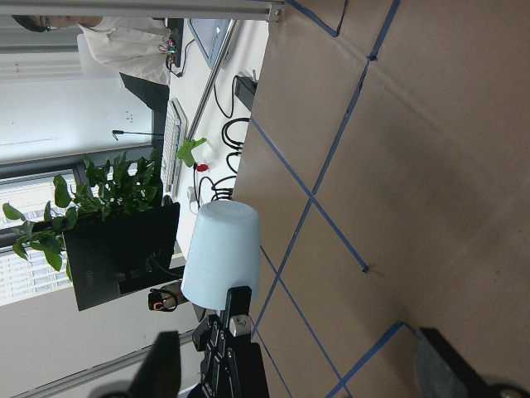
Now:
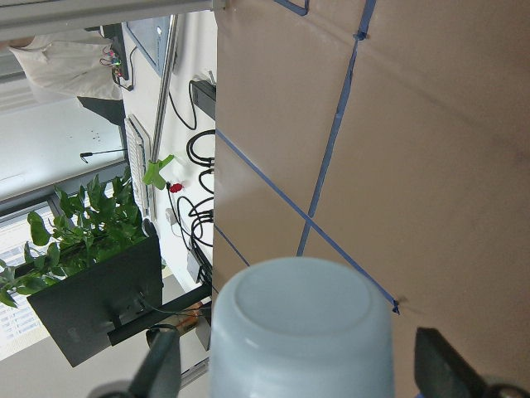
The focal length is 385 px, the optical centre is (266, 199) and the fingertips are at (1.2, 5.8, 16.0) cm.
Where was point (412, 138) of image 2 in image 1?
[395, 136]
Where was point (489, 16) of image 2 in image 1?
[455, 55]
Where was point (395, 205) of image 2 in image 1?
[377, 187]
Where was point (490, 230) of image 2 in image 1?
[438, 208]
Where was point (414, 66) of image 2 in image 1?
[404, 84]
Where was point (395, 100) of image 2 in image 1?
[388, 107]
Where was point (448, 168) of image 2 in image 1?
[416, 161]
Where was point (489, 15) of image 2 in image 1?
[454, 55]
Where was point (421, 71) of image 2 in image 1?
[408, 88]
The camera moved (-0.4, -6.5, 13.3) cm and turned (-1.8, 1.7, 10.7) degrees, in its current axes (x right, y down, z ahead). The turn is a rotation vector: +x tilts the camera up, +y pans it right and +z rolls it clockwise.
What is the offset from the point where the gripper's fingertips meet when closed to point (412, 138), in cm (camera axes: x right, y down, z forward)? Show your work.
In image 1: (395, 136)
Lens distortion: small
Without the rotation = (395, 136) rotated by (1.8, -1.7, -10.7) degrees = (368, 102)
Disparity in x = 368 - 412 = -44 px
Pixels from centre = 368 - 266 = 102 px
Depth = (focal length * move right - pixels from centre * move ahead) / disparity = (385 * (-0.4) - 102 * 13.3) / (-44) = (-154 - 1356.6) / (-44) = -1510.6 / (-44) = 34.3 cm
Right of the camera = (x - centre x) * depth / focal length = (412 - 266) * 34.3 / 385 = 13.0 cm
Down from the camera = (y - centre y) * depth / focal length = (138 - 199) * 34.3 / 385 = -5.4 cm
From the fingertips = (right, down, depth) - fingertips = (13.0, -5.4, 34.3) - (1.2, 5.8, 16.0) = (11.8, -11.2, 18.3) cm
Would the fingertips close on that exact spot? no
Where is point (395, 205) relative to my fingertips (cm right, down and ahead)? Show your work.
In image 1: (377, 187)
Lens distortion: small
Without the rotation = (377, 187) rotated by (1.8, -1.7, -10.7) degrees = (360, 156)
Disparity in y = 156 - 205 = -49 px
Pixels from centre = 156 - 199 = -43 px
Depth = (focal length * move down - pixels from centre * move ahead) / disparity = (385 * (-6.5) - (-43) * 13.3) / (-49) = (-2502.5 - (-571.9)) / (-49) = -1930.6 / (-49) = 39.4 cm
Right of the camera = (x - centre x) * depth / focal length = (395 - 266) * 39.4 / 385 = 13.2 cm
Down from the camera = (y - centre y) * depth / focal length = (205 - 199) * 39.4 / 385 = 0.6 cm
From the fingertips = (right, down, depth) - fingertips = (13.2, 0.6, 39.4) - (1.2, 5.8, 16.0) = (12.0, -5.2, 23.4) cm
Would the fingertips close on that exact spot? no
